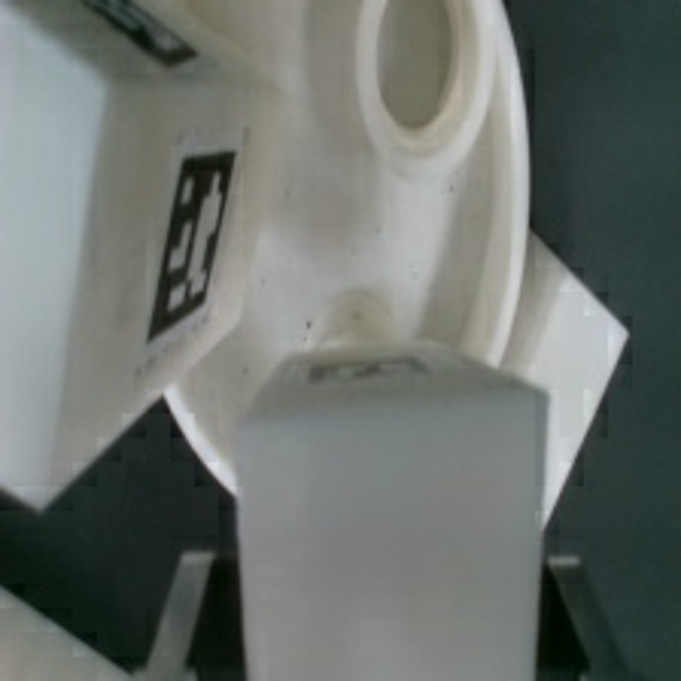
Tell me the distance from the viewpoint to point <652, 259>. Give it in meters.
Looks like 0.156m.
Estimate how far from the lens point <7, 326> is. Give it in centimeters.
The depth is 6.1cm.
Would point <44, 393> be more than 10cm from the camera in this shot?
no
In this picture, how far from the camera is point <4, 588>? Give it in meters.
Maybe 0.176m.
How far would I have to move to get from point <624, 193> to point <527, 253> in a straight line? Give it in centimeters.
The distance is about 3.6cm.
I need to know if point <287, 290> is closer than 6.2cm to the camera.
no
